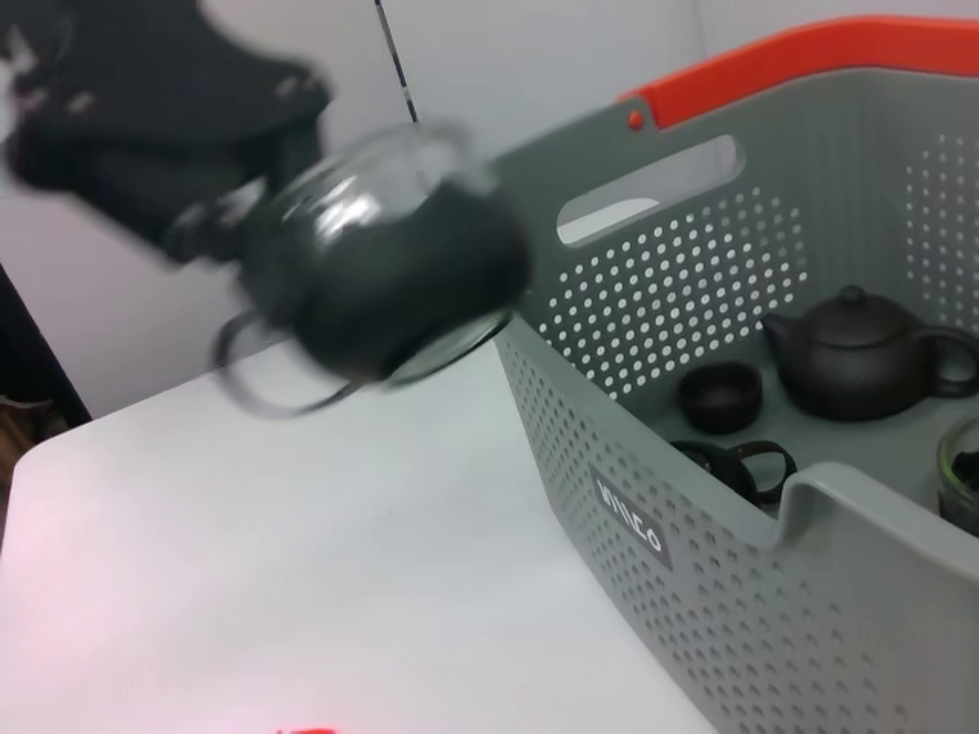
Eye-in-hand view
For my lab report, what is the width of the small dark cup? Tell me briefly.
0.047 m
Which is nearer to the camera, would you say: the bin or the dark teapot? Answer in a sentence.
The bin is in front.
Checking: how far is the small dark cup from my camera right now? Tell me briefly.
About 0.534 m.
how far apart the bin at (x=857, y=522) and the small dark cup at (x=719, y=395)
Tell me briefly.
approx 0.339 m
